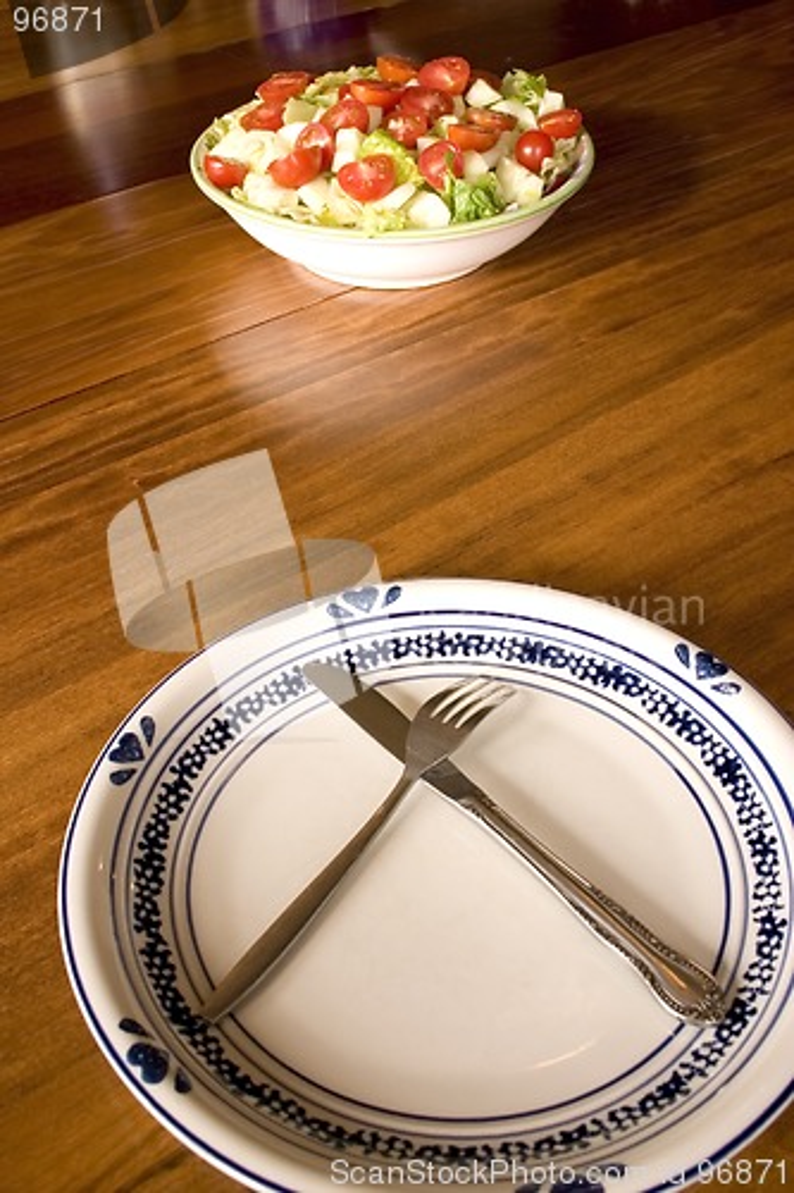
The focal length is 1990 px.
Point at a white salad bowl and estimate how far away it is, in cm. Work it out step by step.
Pixel: (392, 246)
Edge pixels: (211, 199), (582, 184)
Size in pixels = √((582 - 211)² + (199 - 184)²) = 371 px
Physical size ≈ 21.2 cm
Depth = focal length × physical size / size in pixels = 1990 × 21.2 / 371 = 113.7 cm
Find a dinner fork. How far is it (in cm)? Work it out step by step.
Pixel: (420, 759)
Edge pixels: (208, 1020), (485, 681)
Size in pixels = √((485 - 208)² + (1020 - 681)²) = 438 px
Physical size ≈ 18.8 cm
Depth = focal length × physical size / size in pixels = 1990 × 18.8 / 438 = 85.4 cm
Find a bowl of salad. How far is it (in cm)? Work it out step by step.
Pixel: (397, 165)
Edge pixels: (196, 180), (592, 156)
Size in pixels = √((592 - 196)² + (180 - 156)²) = 397 px
Physical size ≈ 22.8 cm
Depth = focal length × physical size / size in pixels = 1990 × 22.8 / 397 = 114.3 cm
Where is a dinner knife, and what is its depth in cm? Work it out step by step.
Pixel: (556, 874)
Edge pixels: (308, 664), (723, 1017)
Size in pixels = √((723 - 308)² + (1017 - 664)²) = 545 px
Physical size ≈ 21.8 cm
Depth = focal length × physical size / size in pixels = 1990 × 21.8 / 545 = 79.6 cm
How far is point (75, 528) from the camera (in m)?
1.007
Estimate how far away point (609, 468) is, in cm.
102.5
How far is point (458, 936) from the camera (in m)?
0.802
